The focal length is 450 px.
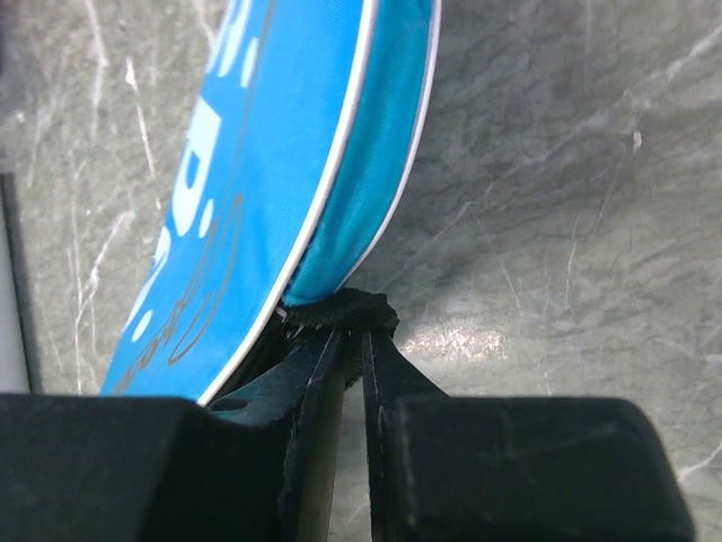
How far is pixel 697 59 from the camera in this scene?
189 mm

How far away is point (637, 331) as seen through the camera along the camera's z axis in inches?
8.44

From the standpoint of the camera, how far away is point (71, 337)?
0.456 meters

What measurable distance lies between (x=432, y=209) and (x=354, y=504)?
0.214 meters

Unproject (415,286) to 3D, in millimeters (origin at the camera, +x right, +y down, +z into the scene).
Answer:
(27, 10, 266)

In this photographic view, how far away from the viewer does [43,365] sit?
1.617 ft

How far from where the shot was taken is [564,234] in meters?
0.224

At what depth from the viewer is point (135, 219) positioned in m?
0.379

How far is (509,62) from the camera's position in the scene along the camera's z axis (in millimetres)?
224

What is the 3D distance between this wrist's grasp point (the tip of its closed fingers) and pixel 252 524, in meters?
0.090

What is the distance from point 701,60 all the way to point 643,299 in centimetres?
10.7

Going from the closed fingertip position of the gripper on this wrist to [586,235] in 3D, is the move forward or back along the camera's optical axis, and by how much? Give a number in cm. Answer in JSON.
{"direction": "forward", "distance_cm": 7.0}

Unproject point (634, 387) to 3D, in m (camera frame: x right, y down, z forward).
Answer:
(0.132, 0.059, 0.219)

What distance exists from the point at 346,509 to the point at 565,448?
0.329 m

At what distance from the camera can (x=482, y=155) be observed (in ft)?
0.777

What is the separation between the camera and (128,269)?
0.394 m

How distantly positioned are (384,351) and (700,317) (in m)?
0.175

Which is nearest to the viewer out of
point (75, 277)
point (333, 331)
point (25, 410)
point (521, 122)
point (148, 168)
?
point (25, 410)

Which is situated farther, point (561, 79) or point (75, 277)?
point (75, 277)

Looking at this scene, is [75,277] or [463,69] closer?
[463,69]

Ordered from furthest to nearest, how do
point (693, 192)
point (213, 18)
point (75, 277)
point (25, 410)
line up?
point (75, 277) → point (213, 18) → point (693, 192) → point (25, 410)

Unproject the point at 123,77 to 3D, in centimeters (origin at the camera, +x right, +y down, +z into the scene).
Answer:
(-20.3, -15.7, 36.0)

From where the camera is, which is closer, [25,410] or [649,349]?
[25,410]

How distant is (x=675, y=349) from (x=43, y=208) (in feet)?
1.778

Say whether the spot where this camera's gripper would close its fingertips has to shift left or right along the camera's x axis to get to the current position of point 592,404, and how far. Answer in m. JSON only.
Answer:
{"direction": "right", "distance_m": 0.022}

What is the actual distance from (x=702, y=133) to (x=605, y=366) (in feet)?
0.381

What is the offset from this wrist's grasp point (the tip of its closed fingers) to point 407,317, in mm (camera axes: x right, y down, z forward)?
(28, 11, 121)
